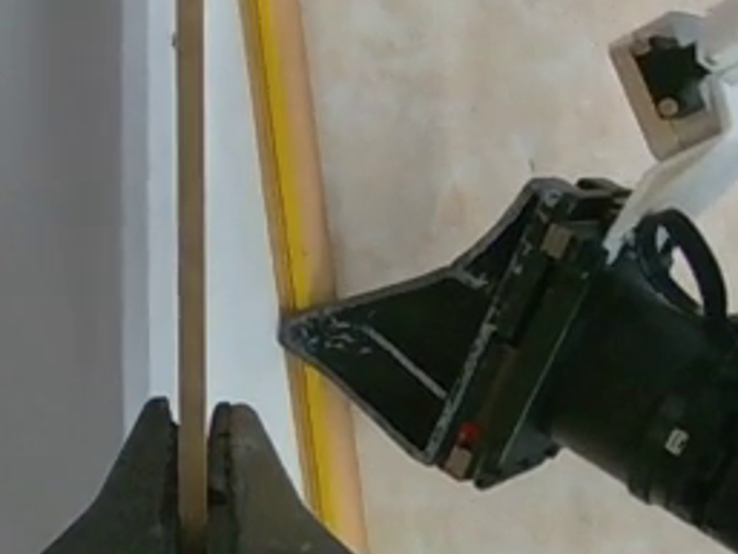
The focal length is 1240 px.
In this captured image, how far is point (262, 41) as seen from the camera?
0.465m

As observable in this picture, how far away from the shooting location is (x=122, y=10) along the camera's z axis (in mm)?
424

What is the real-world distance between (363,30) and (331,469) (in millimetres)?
177

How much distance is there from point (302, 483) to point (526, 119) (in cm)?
20.9

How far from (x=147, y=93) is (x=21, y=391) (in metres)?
0.115

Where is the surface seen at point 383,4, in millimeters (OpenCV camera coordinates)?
(4, -113, 519)

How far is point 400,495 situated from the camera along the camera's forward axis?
51.2 centimetres

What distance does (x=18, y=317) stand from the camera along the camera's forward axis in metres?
0.390

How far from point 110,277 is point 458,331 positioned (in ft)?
0.388

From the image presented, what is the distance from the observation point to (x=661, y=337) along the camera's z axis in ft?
1.255

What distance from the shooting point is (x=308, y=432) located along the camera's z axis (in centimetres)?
47.7

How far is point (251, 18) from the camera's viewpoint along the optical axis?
46.1 cm

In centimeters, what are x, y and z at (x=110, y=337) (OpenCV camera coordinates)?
(-8.9, 2.1, 41.7)

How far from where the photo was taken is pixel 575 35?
2.002ft

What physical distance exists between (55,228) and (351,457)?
158 millimetres

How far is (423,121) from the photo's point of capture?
20.92 inches

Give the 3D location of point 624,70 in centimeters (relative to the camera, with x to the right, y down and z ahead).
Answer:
(7.4, -6.2, 38.2)
